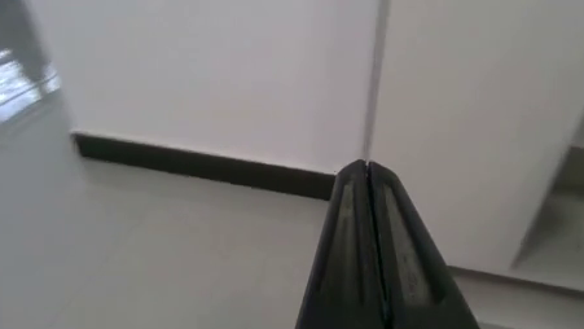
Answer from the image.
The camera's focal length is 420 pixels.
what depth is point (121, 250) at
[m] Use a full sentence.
The distance from the camera to point (121, 250) is 0.750 m.

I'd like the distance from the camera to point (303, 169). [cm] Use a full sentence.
From the viewpoint of this photo, point (303, 169) is 85.1 cm away.

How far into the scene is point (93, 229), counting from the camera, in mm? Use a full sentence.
Relative to the camera, point (93, 229) sits at a depth of 787 mm.

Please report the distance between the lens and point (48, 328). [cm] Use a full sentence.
From the viewpoint of this photo, point (48, 328) is 65.3 cm away.

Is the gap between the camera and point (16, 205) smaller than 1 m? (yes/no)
Yes.

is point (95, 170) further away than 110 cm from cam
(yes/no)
No.

